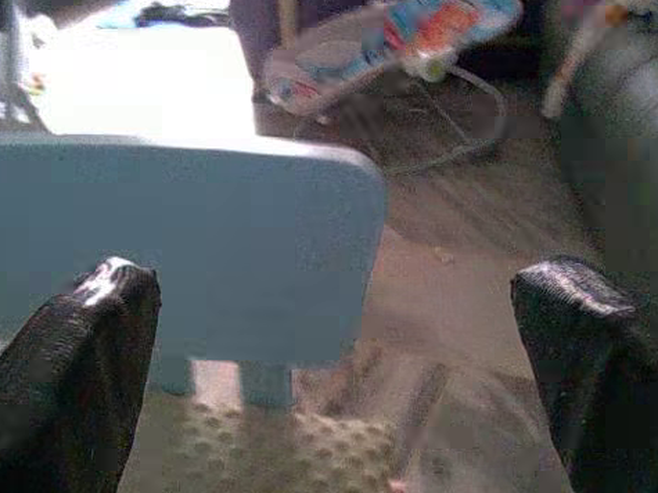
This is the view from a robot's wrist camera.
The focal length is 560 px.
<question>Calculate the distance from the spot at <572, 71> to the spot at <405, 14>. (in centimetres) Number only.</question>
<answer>51.0</answer>
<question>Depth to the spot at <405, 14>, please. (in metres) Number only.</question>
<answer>1.486</answer>
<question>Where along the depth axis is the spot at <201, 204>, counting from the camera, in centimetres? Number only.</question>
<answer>38.0</answer>
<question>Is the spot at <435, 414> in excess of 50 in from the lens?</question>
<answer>Nope.</answer>
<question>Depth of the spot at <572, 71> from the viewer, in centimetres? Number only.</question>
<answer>115.7</answer>
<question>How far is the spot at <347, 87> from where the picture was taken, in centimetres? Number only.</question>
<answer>127.1</answer>
